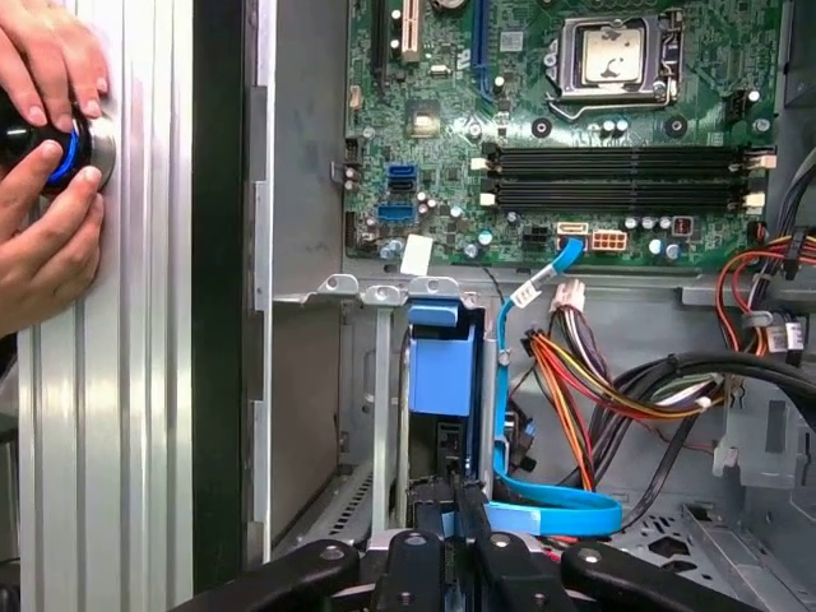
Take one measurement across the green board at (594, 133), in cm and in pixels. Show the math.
Actual size ≈ 24.6 cm
Endpoints: (347, 133), (773, 133)
Size in the image = 773 - 347 = 426 px
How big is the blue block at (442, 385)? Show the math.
Actual size ≈ 2.6 cm
Endpoints: (442, 341), (442, 415)
Size in the image = 415 - 341 = 74 px
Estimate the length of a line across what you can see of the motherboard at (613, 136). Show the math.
Actual size ≈ 24.7 cm
Endpoints: (346, 136), (773, 136)
Size in the image = 773 - 346 = 427 px
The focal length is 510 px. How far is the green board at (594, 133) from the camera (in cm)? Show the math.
Distance = focal length * actual size / size in the image = 510 * 24.6 / 426 = 29.5 cm
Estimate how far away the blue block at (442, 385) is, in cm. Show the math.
Distance = focal length * actual size / size in the image = 510 * 2.6 / 74 = 17.9 cm
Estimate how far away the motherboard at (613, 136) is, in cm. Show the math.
Distance = focal length * actual size / size in the image = 510 * 24.7 / 427 = 29.5 cm
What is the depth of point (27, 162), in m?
0.318
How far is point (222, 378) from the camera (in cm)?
17.5
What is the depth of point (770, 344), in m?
0.257
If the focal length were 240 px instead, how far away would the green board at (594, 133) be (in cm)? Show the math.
Distance = focal length * actual size / size in the image = 240 * 24.6 / 426 = 13.9 cm
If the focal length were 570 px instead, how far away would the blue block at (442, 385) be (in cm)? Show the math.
Distance = focal length * actual size / size in the image = 570 * 2.6 / 74 = 20.0 cm
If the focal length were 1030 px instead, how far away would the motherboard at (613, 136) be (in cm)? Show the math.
Distance = focal length * actual size / size in the image = 1030 * 24.7 / 427 = 59.6 cm
